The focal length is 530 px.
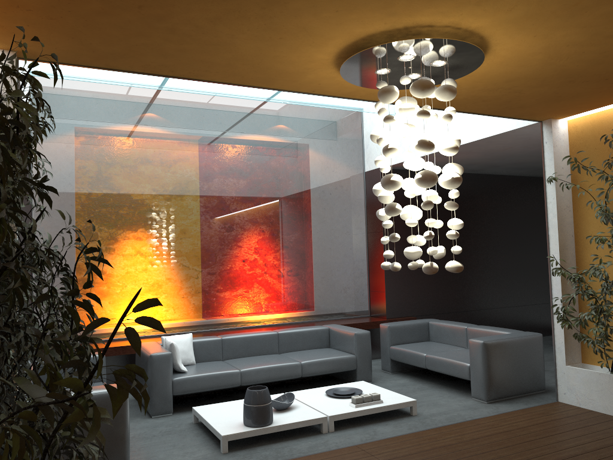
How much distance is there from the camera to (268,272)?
805cm

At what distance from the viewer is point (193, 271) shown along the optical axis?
7.54 metres

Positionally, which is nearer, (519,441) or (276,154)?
(519,441)

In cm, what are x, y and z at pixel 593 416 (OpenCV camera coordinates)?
(273, 177, 505)

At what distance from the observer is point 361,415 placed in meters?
5.35

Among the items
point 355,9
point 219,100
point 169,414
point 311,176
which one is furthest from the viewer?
point 311,176

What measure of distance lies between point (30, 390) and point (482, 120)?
636cm

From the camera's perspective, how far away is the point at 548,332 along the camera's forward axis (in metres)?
9.95

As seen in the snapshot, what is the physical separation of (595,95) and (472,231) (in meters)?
4.60

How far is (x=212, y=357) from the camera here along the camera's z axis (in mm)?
6480

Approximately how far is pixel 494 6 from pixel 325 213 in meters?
5.66

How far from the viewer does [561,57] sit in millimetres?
3873

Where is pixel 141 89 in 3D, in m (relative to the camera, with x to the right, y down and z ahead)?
(-2.29, -1.95, 7.38)

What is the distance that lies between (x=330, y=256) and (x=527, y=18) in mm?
5684

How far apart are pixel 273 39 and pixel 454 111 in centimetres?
136

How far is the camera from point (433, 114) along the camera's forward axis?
390 cm

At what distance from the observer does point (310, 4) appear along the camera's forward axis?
2933 millimetres

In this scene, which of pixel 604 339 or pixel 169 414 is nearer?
pixel 604 339

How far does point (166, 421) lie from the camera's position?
5.38 metres

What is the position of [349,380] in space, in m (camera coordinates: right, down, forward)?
(0.55, 1.92, 6.77)

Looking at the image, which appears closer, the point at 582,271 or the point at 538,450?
the point at 538,450

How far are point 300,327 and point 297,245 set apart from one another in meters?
1.54

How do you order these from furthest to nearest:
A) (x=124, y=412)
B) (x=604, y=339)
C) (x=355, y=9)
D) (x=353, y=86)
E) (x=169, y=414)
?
(x=169, y=414), (x=604, y=339), (x=353, y=86), (x=124, y=412), (x=355, y=9)
